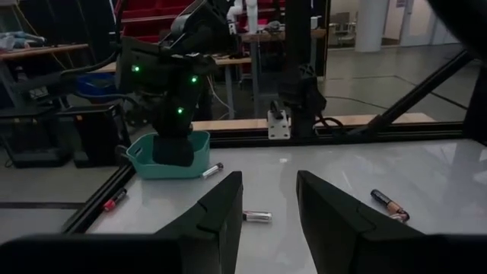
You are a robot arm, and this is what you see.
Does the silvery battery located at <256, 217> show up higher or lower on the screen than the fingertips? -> The silvery battery located at <256, 217> is lower in the photo.
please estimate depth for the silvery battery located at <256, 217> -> 0.359 m from the camera.
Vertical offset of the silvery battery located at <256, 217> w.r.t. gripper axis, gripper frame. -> Go 0.174 m down.
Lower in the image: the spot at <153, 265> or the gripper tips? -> In the image, the spot at <153, 265> appears lower than the gripper tips.
